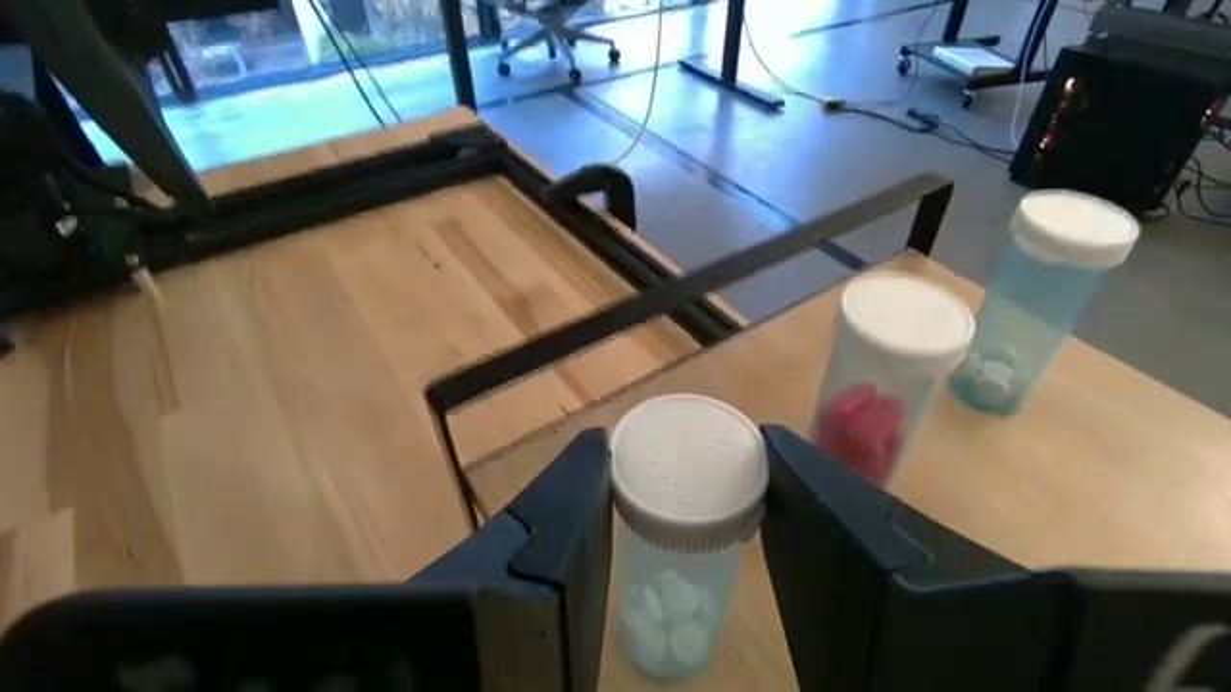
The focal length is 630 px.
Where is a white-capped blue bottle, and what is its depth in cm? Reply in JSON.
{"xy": [1074, 231], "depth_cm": 14.8}
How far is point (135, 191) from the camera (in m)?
0.54
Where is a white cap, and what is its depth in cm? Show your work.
Location: (689, 468)
Endpoints: (688, 395), (688, 550)
Span in the image = 550 - 395 = 155 px
Physical span: about 2.6 cm
Distance = focal length * physical span / span in the image = 630 * 2.6 / 155 = 10.6 cm
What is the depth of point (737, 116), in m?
2.89
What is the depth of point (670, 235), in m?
2.12
